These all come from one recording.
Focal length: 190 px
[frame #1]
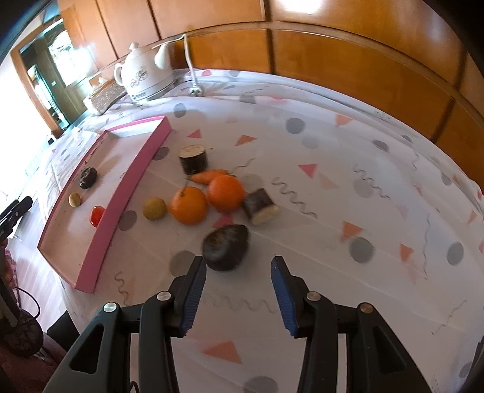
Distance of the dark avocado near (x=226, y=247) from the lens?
I'd say 15.5 cm.
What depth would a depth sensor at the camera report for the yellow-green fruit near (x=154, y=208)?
19.8 cm or so.
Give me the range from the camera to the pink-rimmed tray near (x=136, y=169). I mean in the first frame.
Roughly 23.4 cm.
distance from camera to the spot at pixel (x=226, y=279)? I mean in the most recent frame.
16.9 cm, roughly.
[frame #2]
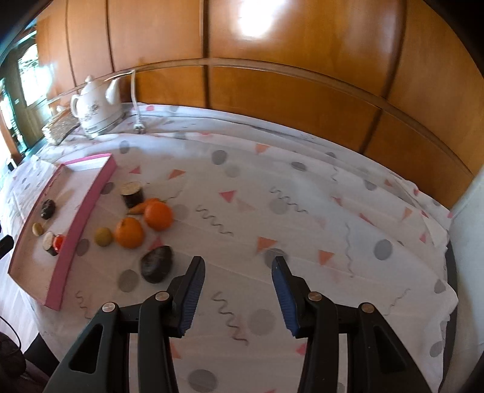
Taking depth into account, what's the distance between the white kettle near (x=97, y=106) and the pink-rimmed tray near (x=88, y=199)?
They're about 34.1 cm apart.
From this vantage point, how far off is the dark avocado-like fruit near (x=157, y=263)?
I'd estimate 18.0 cm.
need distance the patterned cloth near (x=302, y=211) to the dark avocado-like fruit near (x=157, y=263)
Looks like 21.2 cm.
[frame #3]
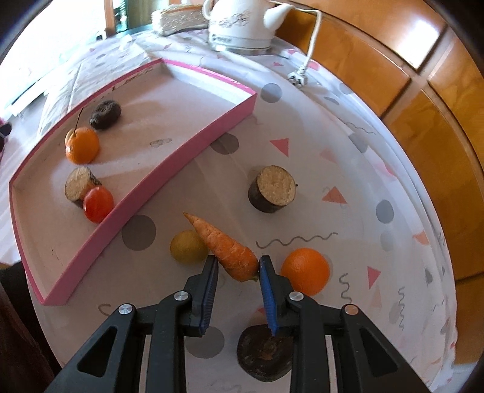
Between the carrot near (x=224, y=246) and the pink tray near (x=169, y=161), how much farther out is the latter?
Close to 2.3 cm.
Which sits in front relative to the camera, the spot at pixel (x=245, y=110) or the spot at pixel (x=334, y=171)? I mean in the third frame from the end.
The spot at pixel (x=334, y=171) is closer to the camera.
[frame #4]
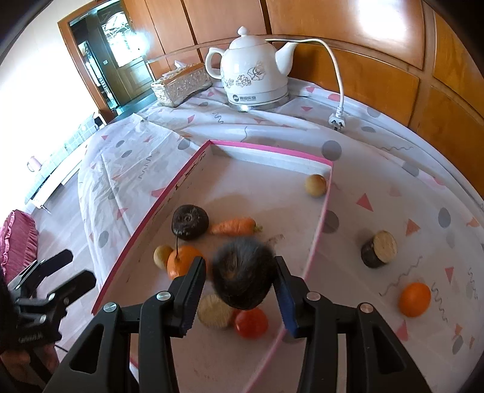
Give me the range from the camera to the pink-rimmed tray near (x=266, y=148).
I'd say 23.9 cm.
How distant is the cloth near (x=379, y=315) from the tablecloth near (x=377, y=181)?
22.5 cm or so.
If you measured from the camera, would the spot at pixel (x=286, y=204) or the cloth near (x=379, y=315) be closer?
Pretty sure it's the cloth near (x=379, y=315).
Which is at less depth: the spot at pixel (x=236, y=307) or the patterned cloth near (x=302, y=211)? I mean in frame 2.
Pretty sure it's the spot at pixel (x=236, y=307).
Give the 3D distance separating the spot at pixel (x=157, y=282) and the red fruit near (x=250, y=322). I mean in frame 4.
I get 11.8 cm.
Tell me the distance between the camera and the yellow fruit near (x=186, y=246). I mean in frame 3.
Depth: 12.5 cm.
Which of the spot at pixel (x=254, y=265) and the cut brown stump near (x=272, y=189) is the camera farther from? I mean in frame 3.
The cut brown stump near (x=272, y=189).
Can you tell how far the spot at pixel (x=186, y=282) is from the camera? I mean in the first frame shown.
Somewhere near 8.8 cm.
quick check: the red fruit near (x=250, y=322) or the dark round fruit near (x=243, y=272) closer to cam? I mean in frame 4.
The dark round fruit is closer.
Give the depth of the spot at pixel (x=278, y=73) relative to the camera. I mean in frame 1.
Roughly 33.1 cm from the viewpoint.
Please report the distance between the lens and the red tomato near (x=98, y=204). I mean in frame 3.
Roughly 11.6 cm from the viewpoint.
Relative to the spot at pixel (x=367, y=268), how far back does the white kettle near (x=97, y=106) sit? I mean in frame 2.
14.0 cm more distance.
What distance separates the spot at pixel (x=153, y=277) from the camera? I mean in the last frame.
That's 19.5 cm.
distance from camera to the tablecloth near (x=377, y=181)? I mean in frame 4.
Its depth is about 20.9 cm.
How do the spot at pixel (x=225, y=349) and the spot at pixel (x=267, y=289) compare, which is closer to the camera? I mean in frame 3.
The closer one is the spot at pixel (x=267, y=289).
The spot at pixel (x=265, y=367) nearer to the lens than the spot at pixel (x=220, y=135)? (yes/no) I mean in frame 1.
Yes.
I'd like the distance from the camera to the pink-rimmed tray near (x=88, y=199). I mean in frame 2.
Roughly 23.2 cm.
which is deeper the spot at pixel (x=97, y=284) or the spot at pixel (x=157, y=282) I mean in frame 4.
The spot at pixel (x=97, y=284), I'd say.
